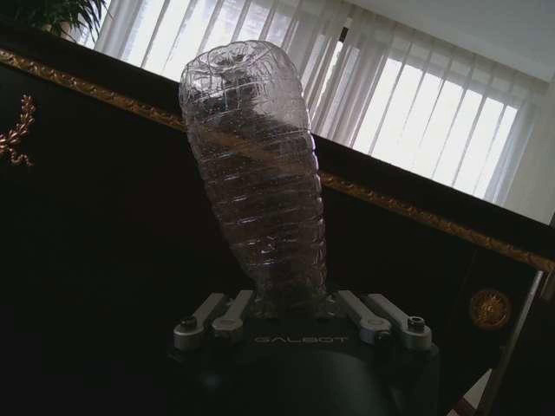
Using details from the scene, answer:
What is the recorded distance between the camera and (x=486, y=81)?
8.725 ft

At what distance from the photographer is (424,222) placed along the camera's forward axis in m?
0.349

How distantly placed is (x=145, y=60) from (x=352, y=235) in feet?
8.851

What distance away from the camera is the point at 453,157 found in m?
2.654

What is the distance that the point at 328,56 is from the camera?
2614 mm

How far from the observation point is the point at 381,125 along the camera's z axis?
263.4 centimetres

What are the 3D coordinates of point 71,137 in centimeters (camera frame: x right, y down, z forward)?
(-20.7, -7.4, 34.5)

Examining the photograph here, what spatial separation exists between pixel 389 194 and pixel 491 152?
285.0 centimetres

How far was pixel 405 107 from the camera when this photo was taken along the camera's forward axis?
2.644 metres

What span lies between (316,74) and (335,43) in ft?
0.907

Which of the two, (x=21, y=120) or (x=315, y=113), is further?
(x=315, y=113)

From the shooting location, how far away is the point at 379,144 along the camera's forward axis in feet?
8.662

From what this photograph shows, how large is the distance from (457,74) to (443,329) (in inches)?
113.46

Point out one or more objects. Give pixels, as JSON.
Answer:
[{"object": "clear crushed plastic bottle", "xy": [261, 165]}]

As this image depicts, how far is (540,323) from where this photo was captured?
5.296ft

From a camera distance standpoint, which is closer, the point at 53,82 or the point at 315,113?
the point at 53,82

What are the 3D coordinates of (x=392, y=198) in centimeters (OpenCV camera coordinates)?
(12.2, -1.1, 34.8)

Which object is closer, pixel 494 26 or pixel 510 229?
pixel 510 229
